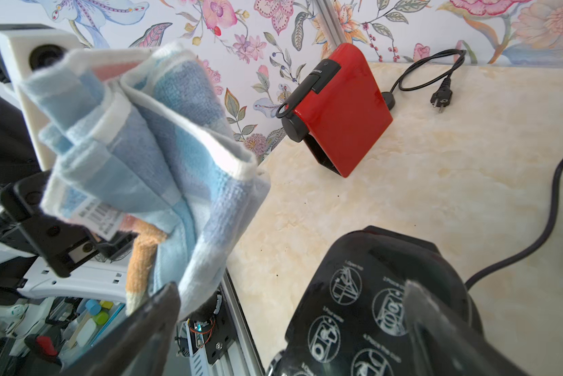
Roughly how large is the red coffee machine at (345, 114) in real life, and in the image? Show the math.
True size: about 21.2 cm
Edge pixels: (306, 77), (375, 141)
Apparent size = sqrt((375 - 306)^2 + (141 - 77)^2) = 94 px
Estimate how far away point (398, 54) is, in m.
0.676
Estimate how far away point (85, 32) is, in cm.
50.6
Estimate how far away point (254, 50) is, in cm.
69.8
